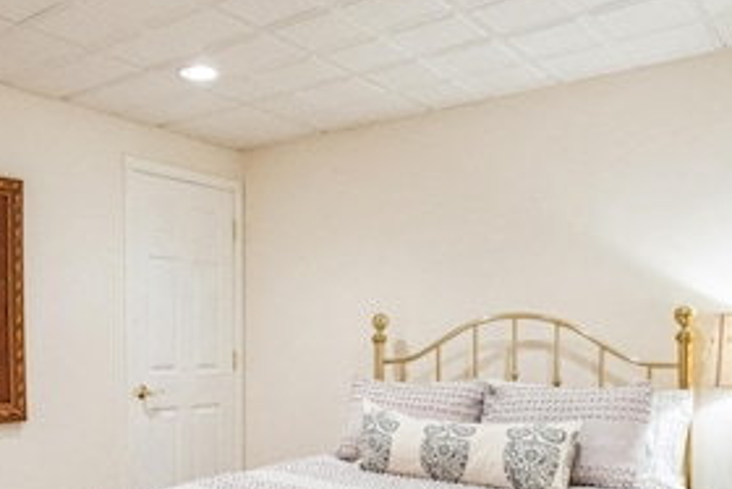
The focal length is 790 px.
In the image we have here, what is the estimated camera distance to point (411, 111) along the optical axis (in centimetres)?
417

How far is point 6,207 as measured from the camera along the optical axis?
337 cm

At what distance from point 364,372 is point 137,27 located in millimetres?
2119

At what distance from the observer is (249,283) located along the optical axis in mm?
4718

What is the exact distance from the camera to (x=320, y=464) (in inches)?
129

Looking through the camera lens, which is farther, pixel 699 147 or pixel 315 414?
pixel 315 414

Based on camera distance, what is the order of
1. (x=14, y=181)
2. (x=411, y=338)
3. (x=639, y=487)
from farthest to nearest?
(x=411, y=338) > (x=14, y=181) > (x=639, y=487)

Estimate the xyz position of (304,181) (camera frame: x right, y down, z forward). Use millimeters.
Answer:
(-373, -342, 4595)

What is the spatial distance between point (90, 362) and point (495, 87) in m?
2.30

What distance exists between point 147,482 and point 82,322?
3.10 feet

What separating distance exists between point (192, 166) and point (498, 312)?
185cm

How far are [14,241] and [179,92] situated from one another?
1.02 meters

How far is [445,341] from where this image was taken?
13.0ft

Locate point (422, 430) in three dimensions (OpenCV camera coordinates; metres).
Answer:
(0.21, 0.73, 3.10)

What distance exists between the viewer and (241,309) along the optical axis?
471 cm

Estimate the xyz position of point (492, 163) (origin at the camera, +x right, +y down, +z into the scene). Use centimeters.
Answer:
(57, -36, 401)

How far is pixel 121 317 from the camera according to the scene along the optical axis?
12.8 ft

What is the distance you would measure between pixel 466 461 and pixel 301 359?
169 cm

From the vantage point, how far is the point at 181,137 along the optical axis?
442 cm

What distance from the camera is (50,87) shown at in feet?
11.6

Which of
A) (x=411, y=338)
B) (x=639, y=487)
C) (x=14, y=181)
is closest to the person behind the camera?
(x=639, y=487)
